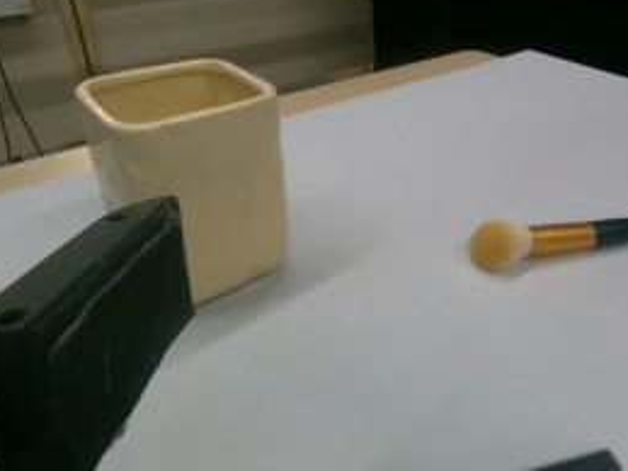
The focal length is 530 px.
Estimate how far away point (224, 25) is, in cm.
160.0
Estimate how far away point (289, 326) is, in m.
0.272
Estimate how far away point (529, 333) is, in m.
0.271
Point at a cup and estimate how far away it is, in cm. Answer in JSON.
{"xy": [192, 173], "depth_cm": 24.3}
